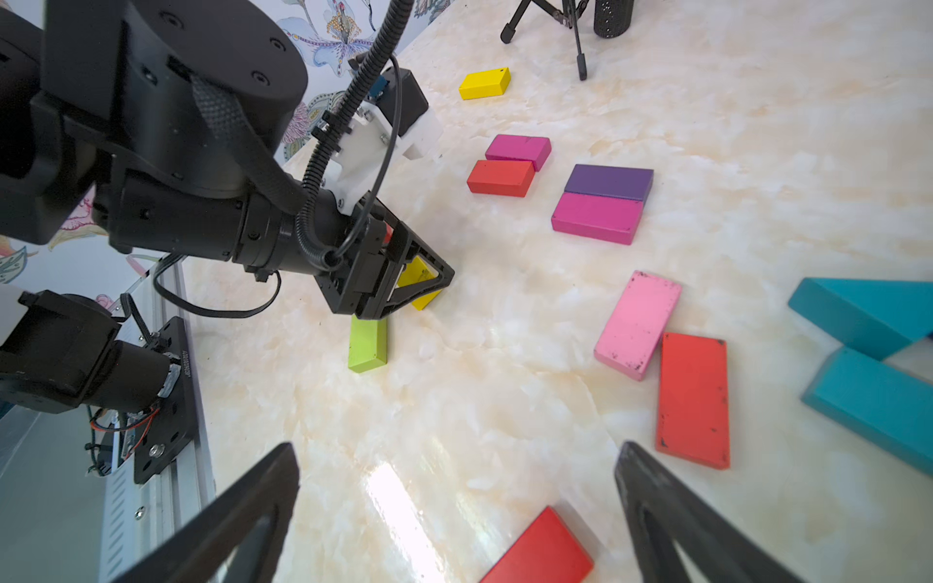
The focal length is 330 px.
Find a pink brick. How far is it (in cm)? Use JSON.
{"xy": [627, 345], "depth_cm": 19.9}
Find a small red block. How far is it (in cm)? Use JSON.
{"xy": [545, 557], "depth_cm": 16.5}
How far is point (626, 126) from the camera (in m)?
0.30
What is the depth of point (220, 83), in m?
0.10
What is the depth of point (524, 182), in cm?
30.2
